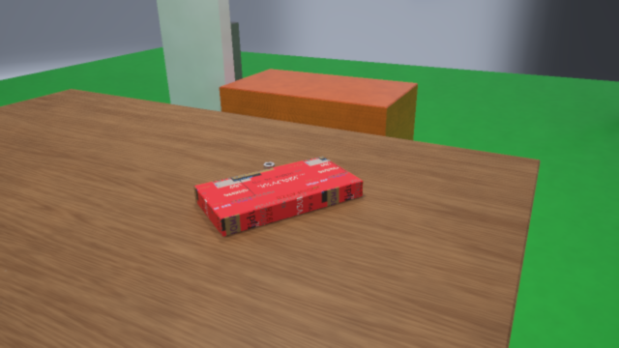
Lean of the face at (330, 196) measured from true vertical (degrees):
0
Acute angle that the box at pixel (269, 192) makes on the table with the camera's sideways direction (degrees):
30
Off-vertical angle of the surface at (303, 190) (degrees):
89
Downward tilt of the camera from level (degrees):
24
